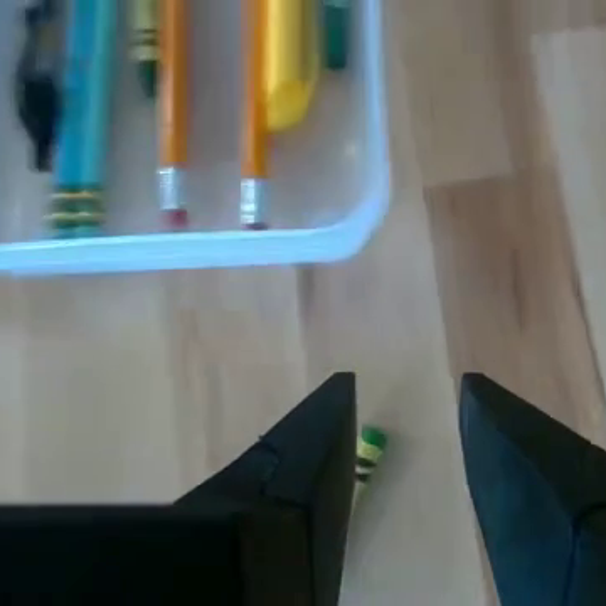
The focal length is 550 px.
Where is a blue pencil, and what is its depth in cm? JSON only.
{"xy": [76, 217], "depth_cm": 17.4}
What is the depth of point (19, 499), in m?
0.165
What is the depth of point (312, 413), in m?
0.086
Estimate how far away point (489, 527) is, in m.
0.088
